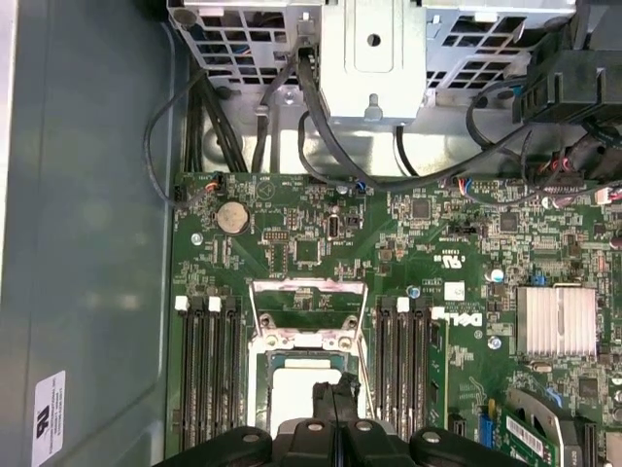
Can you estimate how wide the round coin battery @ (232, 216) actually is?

about 2.2 centimeters

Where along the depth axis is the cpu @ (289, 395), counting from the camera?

about 24.0 centimeters

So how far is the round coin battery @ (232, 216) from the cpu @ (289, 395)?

about 11.8 centimeters

